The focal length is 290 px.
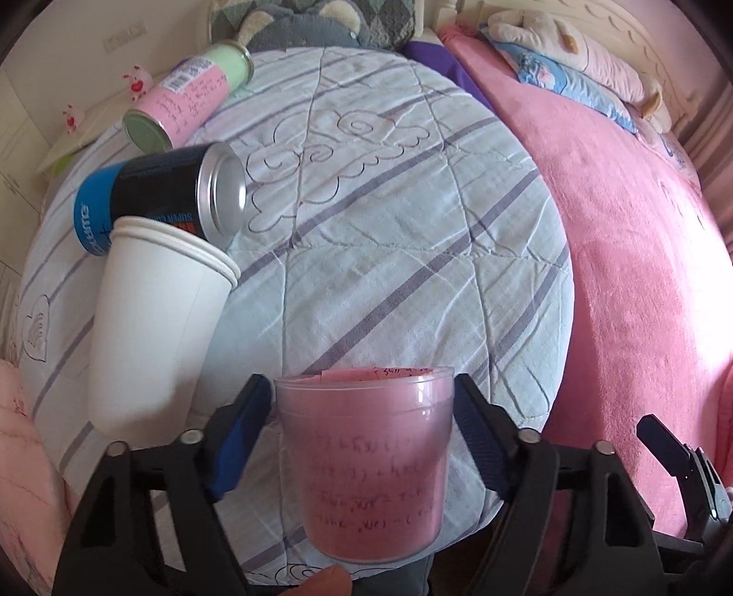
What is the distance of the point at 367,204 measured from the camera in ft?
0.58

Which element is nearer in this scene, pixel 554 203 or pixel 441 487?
pixel 441 487

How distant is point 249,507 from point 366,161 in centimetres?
22.7

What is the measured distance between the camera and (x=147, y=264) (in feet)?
0.29

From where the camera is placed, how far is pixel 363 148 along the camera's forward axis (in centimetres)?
19.7

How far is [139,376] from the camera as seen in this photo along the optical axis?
3.50 inches

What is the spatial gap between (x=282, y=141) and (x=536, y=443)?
24.3cm

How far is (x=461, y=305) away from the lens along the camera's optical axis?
15.4cm

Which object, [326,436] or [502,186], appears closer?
[326,436]

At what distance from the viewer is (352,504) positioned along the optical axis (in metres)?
0.08

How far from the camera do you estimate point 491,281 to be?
6.35 inches

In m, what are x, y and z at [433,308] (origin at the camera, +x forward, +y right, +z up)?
(0.152, 0.036, -0.006)

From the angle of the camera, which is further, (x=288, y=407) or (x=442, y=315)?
(x=442, y=315)

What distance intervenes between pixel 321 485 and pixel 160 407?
0.08 meters

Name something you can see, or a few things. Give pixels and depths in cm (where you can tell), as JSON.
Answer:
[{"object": "white paper cup", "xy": [155, 331], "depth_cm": 9.3}, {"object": "striped quilt", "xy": [389, 218], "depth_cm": 17.3}, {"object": "pink blanket", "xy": [623, 251]}, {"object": "translucent pink plastic cup", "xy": [368, 467], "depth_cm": 7.8}]

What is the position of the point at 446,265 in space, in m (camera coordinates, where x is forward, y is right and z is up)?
(0.163, 0.046, 0.019)

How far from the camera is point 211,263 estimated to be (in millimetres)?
106
